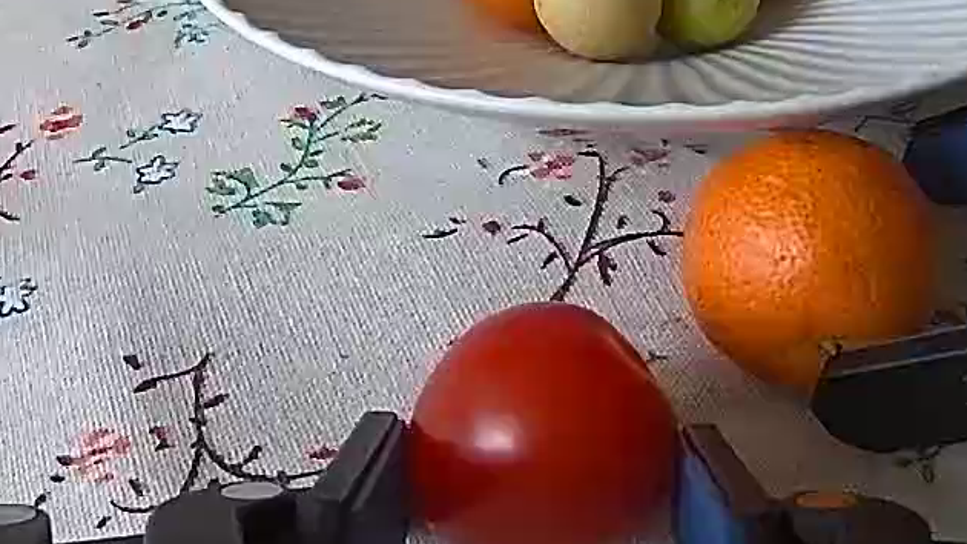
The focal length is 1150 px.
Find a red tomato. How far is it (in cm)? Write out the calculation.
Location: (542, 431)
Endpoints: (412, 434), (676, 434)
Size in the image = 676 - 412 = 264 px
Real size ≈ 3.3 cm
Distance from the camera = focal length * real size / size in the image = 1150 * 3.3 / 264 = 14.4 cm
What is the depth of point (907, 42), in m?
0.219
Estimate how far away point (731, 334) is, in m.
0.170
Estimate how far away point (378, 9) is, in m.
0.231
